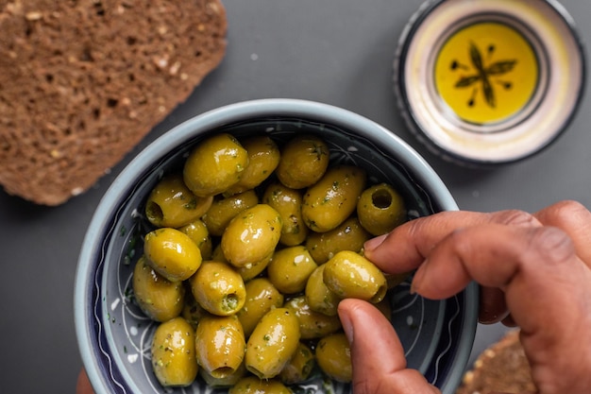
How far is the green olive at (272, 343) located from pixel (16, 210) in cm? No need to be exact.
about 16 cm
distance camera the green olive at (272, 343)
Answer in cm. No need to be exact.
about 32 cm
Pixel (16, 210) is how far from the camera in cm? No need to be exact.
about 42 cm
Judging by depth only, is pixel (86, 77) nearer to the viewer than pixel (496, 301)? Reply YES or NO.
NO
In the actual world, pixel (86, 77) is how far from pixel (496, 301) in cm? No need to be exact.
about 19 cm
